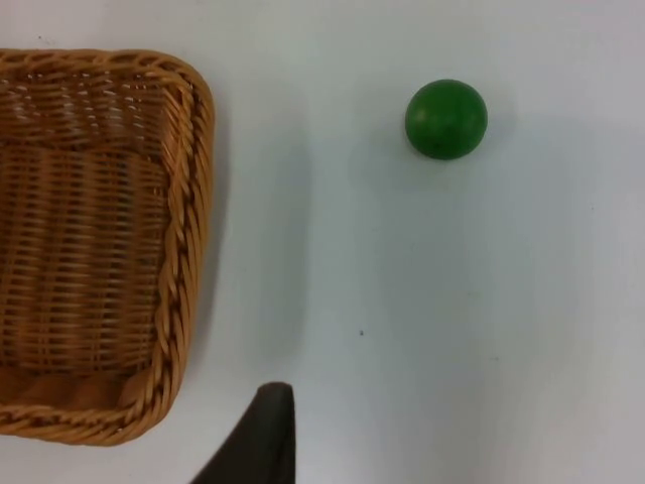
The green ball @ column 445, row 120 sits 33.1 cm from the camera.
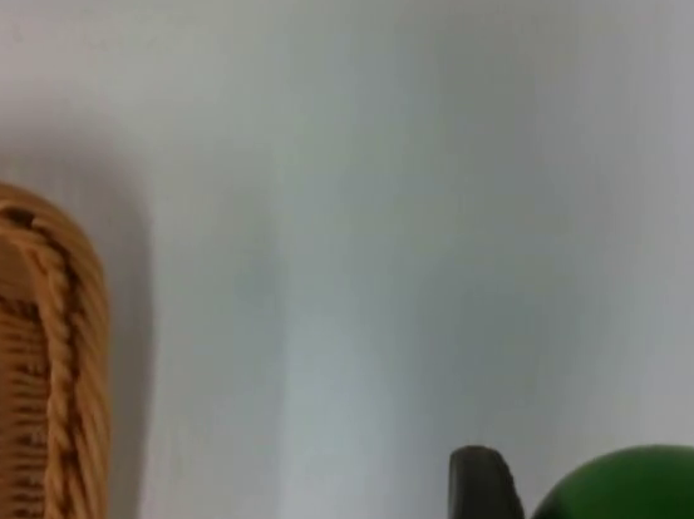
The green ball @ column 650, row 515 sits 9.4 cm from the camera.
